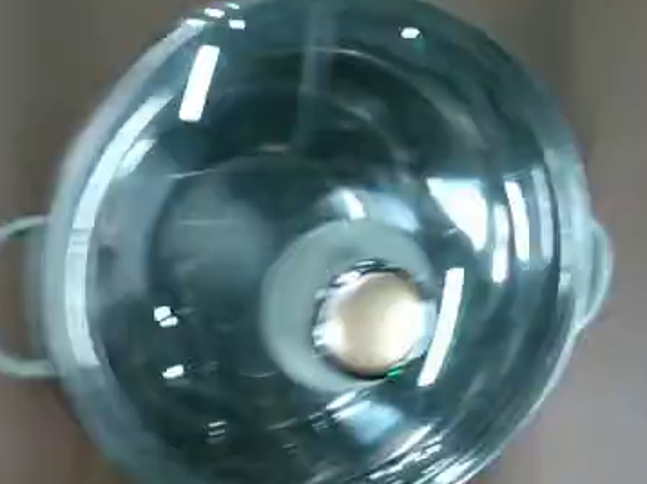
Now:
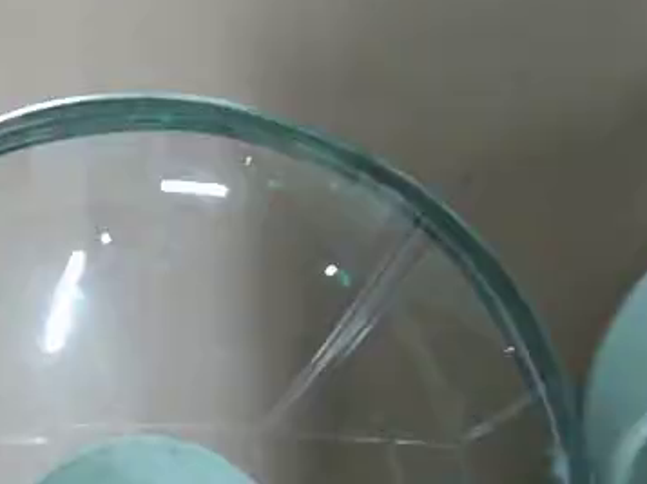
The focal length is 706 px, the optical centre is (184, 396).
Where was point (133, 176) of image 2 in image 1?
out of view
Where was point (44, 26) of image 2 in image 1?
out of view
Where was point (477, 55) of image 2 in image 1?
out of view
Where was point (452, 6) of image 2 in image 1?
out of view
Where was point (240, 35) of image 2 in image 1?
out of view
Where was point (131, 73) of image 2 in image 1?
out of view
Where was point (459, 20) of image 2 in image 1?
out of view
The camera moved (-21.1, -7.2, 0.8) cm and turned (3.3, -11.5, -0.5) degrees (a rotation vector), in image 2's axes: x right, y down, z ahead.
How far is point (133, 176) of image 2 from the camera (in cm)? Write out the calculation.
Same point in image 1: out of view, so can't triangulate
Depth ≈ 21.5 cm
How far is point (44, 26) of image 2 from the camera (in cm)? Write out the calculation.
Same point in image 1: out of view, so can't triangulate
Depth ≈ 38.6 cm
